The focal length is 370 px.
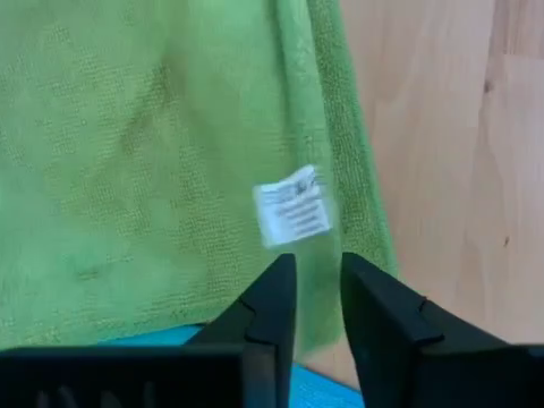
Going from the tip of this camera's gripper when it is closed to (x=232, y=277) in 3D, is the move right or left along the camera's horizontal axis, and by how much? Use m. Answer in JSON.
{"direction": "left", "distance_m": 0.030}

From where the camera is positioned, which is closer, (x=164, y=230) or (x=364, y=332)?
(x=364, y=332)

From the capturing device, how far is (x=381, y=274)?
84 millimetres

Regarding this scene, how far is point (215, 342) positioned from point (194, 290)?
10.5 cm

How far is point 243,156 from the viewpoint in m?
0.155

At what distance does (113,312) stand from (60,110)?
89 mm

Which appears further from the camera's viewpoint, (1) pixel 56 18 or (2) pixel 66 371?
(1) pixel 56 18

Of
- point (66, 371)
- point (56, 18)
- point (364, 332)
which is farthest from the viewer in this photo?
point (56, 18)

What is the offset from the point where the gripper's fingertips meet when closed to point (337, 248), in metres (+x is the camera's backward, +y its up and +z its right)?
(-0.046, 0.001, 0.015)

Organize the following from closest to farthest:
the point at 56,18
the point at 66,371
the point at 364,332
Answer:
the point at 66,371, the point at 364,332, the point at 56,18

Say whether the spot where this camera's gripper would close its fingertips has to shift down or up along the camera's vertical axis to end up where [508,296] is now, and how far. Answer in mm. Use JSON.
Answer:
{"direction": "down", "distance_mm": 23}

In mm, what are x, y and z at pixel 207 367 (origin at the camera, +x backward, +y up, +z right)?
(-35, -16, -6)

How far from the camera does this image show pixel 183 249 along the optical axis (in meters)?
0.160

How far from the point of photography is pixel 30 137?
0.519ft

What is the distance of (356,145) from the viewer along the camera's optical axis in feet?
0.510

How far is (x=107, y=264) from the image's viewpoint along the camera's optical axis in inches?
6.26

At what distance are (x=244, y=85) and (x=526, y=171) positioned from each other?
13.1 centimetres

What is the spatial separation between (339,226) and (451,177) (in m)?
0.057

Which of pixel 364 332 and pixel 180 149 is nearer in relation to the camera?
pixel 364 332

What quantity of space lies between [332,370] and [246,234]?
7.1cm

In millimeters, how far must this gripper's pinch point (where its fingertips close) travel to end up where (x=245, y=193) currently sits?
59

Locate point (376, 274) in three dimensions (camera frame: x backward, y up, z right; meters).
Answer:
(-0.084, -0.016, 0.024)

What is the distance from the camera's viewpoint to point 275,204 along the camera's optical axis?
15.4 centimetres

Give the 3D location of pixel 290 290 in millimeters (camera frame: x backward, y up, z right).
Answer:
(-79, -19, 4)

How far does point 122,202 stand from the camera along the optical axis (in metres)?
0.160

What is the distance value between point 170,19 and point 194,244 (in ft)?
0.312

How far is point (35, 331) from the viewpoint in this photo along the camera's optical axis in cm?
15.7
